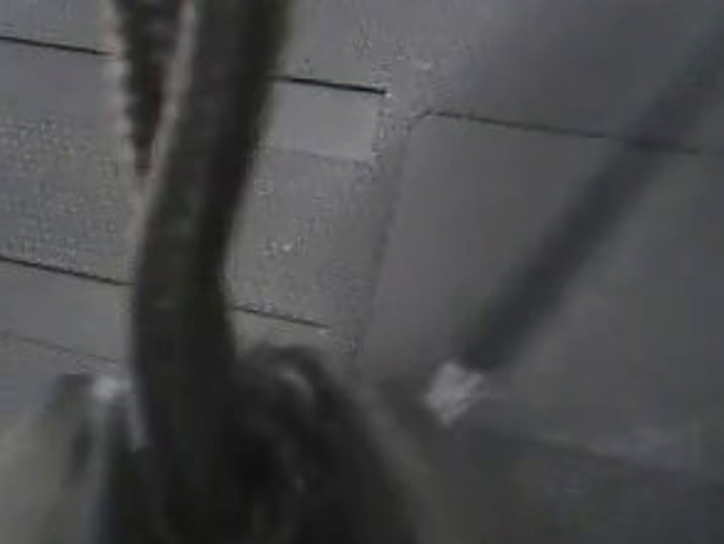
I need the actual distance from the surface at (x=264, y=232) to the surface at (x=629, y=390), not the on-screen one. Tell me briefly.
0.060 m
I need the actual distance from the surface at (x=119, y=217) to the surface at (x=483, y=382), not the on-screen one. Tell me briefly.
0.064 m
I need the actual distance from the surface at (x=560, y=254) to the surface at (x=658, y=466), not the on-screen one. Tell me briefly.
0.033 m
